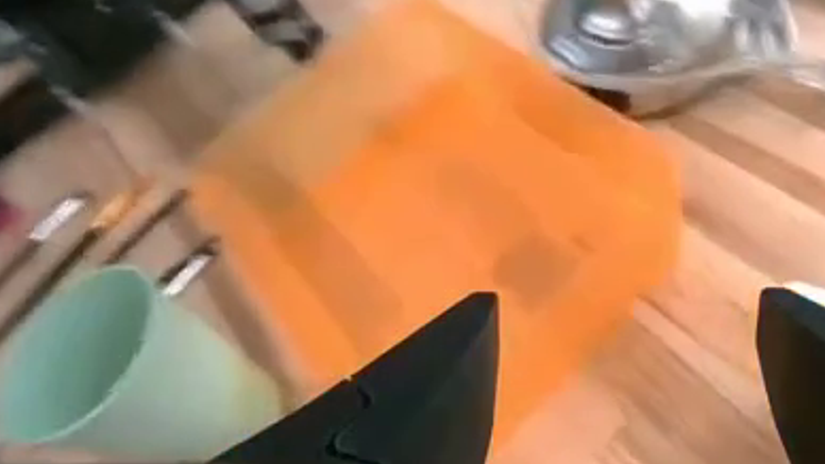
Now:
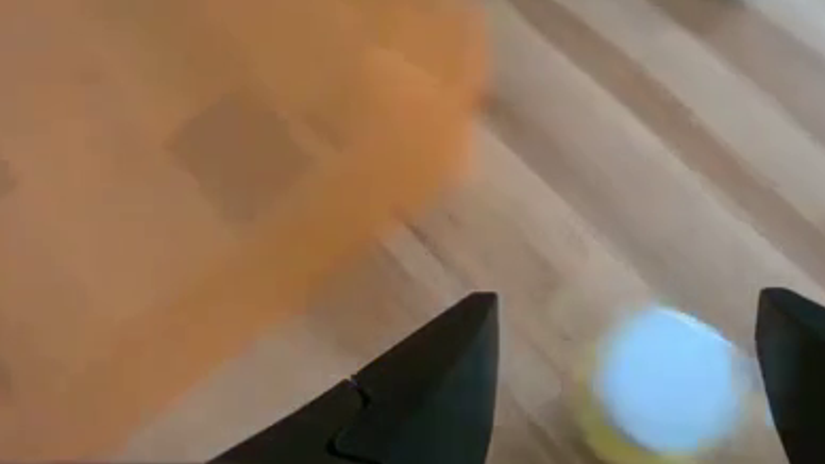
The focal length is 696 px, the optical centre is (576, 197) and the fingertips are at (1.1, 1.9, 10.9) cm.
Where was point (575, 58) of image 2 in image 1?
[748, 168]
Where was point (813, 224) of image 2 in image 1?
out of view
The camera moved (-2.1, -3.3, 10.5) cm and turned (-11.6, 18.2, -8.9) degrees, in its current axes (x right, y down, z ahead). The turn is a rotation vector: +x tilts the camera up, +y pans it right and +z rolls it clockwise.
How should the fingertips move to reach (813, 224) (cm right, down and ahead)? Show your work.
Match in image 1: out of view, so can't triangulate
Depth by eye ≈ 25.0 cm
Right of the camera = (x − centre x) × depth ÷ focal length = (813 − 576) × 25.0 ÷ 696 = 8.5 cm
Down from the camera = (y − centre y) × depth ÷ focal length = (224 − 197) × 25.0 ÷ 696 = 1.0 cm
From the fingertips = (right, down, depth) − fingertips = (8.5, 1.0, 25.0) − (1.1, 1.9, 10.9) = (7.4, -0.9, 14.1) cm
Between the fingers? no
